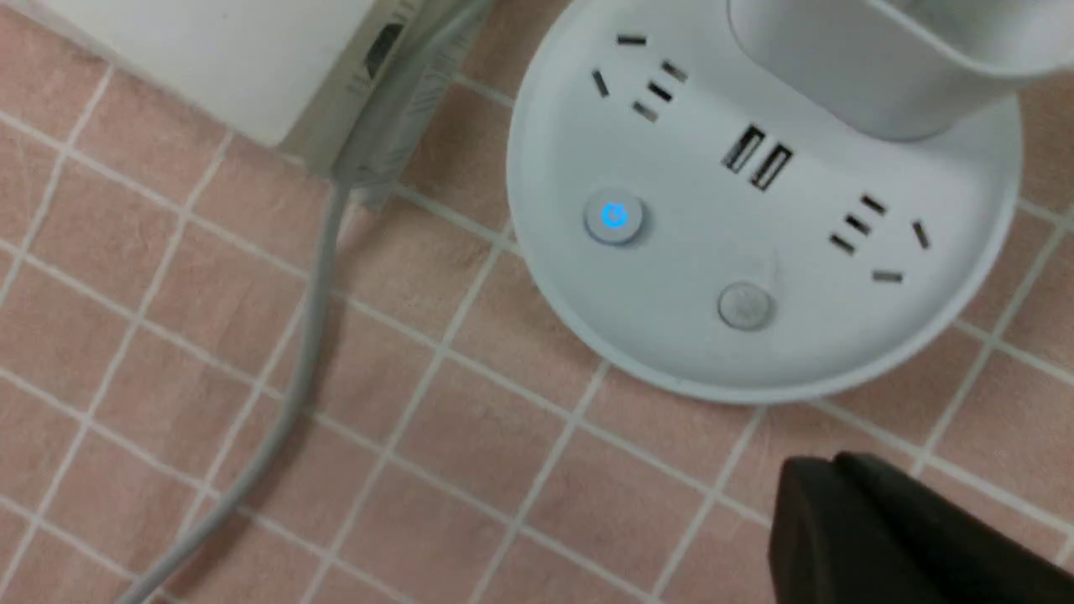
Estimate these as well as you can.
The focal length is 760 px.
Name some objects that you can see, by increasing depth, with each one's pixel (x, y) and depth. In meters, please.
1. round white power strip: [706, 228], 0.201 m
2. white plastic box: [294, 78], 0.205 m
3. gray cable: [387, 96], 0.226 m

